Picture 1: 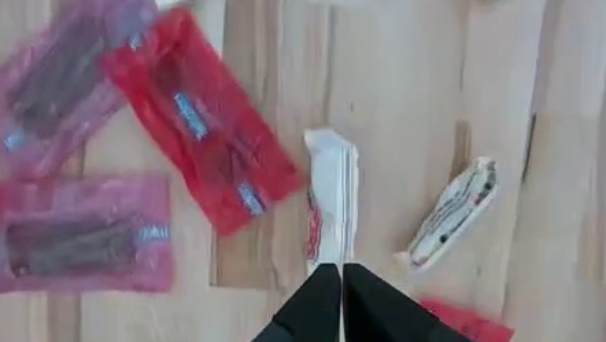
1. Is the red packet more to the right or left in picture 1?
Left
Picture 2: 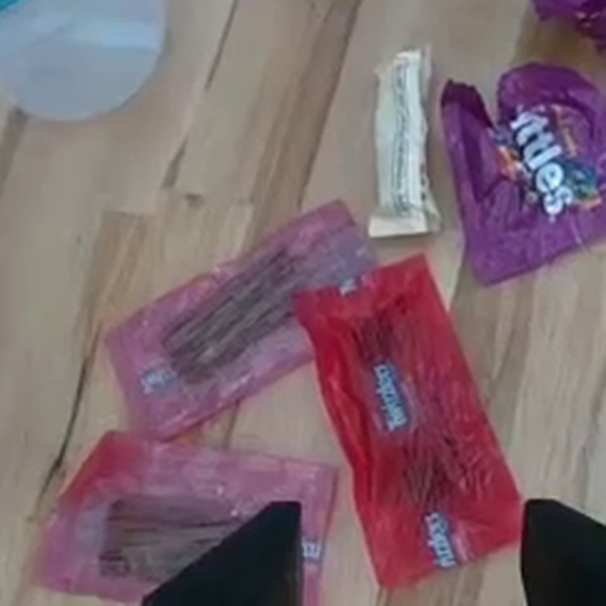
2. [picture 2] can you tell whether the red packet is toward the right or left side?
Right
